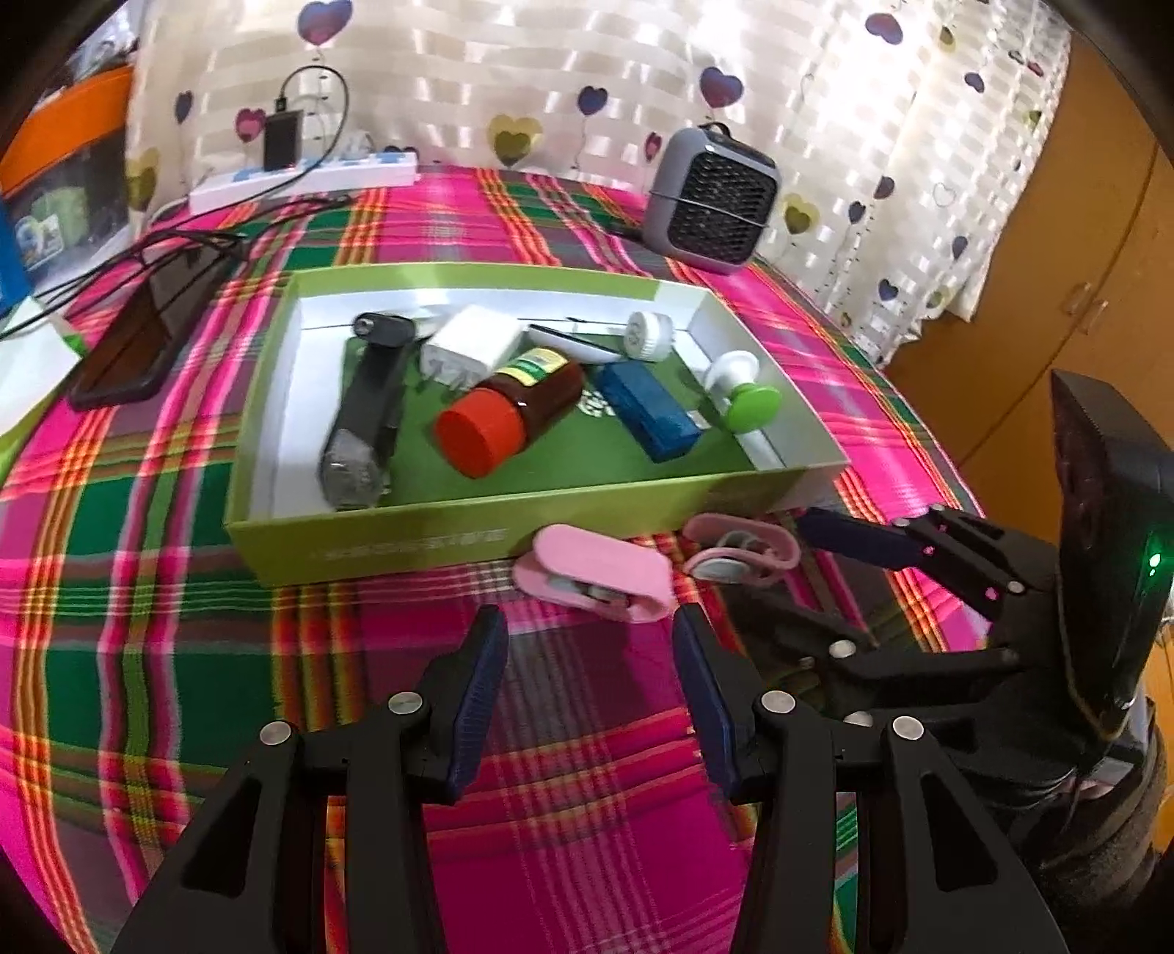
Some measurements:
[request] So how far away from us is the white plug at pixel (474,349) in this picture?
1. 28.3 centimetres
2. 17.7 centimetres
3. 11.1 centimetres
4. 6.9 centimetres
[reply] 2.
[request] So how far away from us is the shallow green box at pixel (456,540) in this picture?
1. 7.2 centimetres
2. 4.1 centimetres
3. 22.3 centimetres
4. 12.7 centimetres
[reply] 4.
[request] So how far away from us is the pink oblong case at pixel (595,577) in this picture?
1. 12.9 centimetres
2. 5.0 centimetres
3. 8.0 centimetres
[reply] 1.
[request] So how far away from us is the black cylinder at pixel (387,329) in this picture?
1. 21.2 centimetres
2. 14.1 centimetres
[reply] 2.
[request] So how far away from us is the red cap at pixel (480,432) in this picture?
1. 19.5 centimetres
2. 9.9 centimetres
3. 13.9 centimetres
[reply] 3.
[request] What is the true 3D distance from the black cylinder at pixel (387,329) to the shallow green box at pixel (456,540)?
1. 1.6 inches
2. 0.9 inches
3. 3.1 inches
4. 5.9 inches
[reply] 3.
